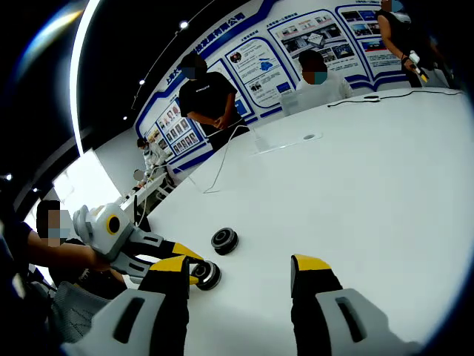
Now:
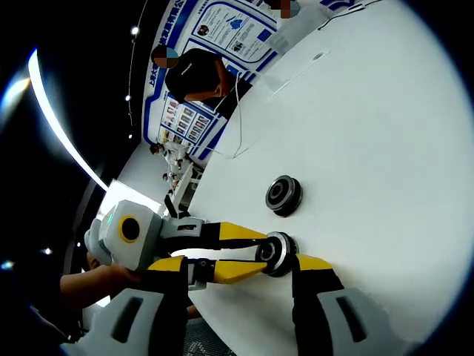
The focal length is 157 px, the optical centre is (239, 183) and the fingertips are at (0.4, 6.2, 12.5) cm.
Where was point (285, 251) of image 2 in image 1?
[211, 274]
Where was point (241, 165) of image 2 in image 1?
[206, 202]
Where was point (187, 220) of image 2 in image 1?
[152, 234]
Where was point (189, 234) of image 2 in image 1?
[152, 244]
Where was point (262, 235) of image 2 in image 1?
[201, 258]
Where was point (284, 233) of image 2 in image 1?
[215, 264]
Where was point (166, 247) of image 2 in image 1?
[131, 248]
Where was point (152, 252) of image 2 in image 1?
[120, 247]
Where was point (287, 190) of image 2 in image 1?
[227, 238]
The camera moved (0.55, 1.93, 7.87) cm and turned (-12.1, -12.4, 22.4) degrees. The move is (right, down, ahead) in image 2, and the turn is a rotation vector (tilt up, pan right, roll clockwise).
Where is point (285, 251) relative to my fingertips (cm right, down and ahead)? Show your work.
In image 1: (211, 274)
Lens distortion: too large to triangulate
Depth by eye ≈ 11.8 cm
Right of the camera ≈ 3.8 cm
Down from the camera ≈ 5.6 cm
Offset = (right, down, depth) - fingertips = (3.8, 5.6, 11.8) - (0.4, 6.2, 12.5) = (3.4, -0.6, -0.7) cm
Between the fingers? maybe
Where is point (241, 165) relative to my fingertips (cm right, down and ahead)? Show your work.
In image 1: (206, 202)
Lens distortion: small
Corrected for the turn = (206, 202) rotated by (12.1, 12.4, -22.4) degrees = (243, 174)
Parallax in y = 174 - 165 = 9 px, too small to triangulate
Depth by eye ≈ 36.7 cm
Right of the camera ≈ 0.3 cm
Down from the camera ≈ -4.2 cm
Offset = (right, down, depth) - fingertips = (0.3, -4.2, 36.7) - (0.4, 6.2, 12.5) = (-0.1, -10.4, 24.2) cm
Between the fingers? no
